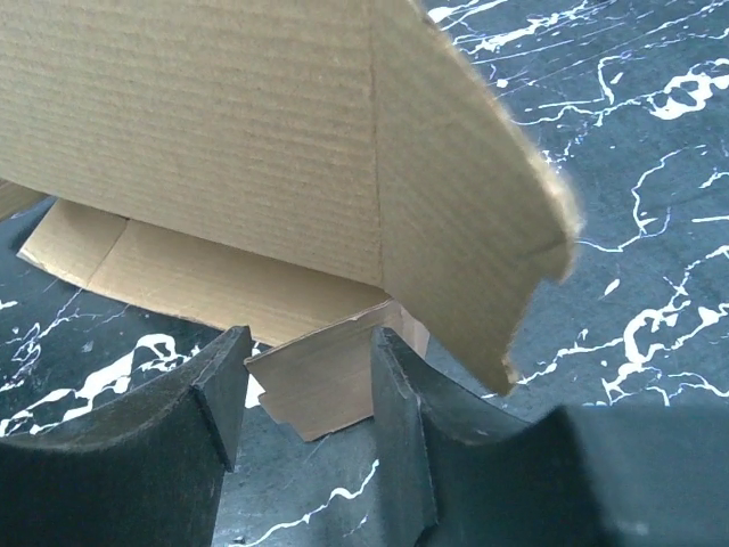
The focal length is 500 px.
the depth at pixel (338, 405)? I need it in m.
0.19 meters
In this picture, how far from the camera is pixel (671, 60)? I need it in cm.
30 centimeters
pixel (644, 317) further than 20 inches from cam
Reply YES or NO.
NO
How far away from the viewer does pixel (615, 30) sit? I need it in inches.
12 inches
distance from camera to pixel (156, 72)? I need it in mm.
108 millimeters
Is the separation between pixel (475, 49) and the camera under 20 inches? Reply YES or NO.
YES
